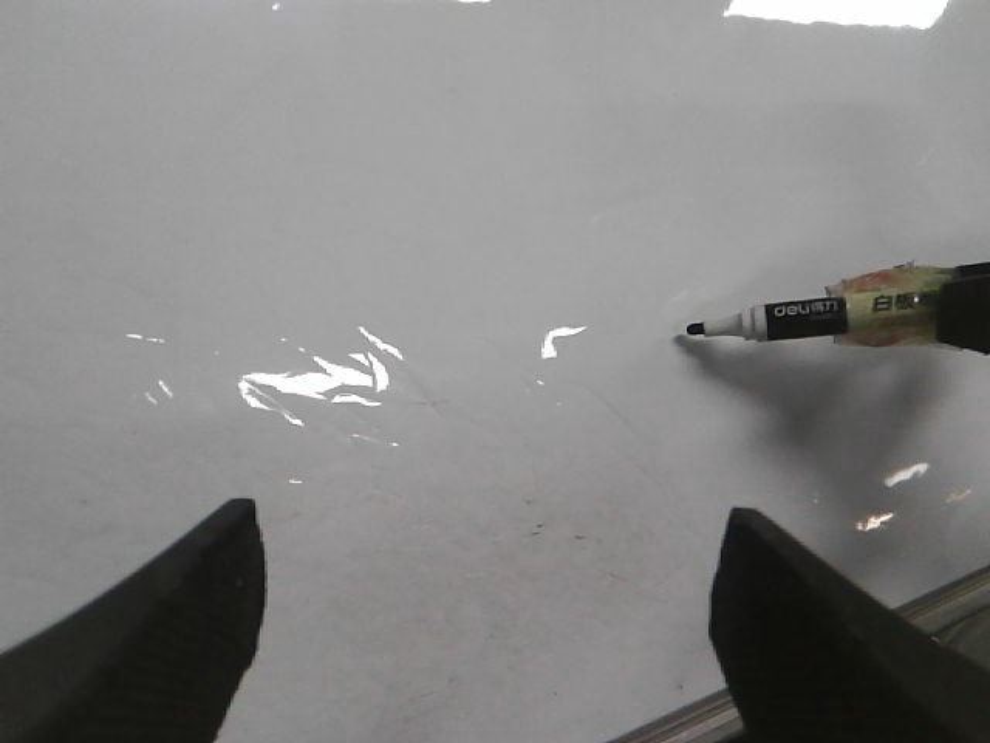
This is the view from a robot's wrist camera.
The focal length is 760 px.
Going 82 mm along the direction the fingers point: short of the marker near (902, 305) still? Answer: Yep.
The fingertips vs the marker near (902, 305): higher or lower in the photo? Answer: Lower.
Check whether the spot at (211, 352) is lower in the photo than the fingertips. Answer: Nope.
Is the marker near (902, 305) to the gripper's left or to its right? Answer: Right.
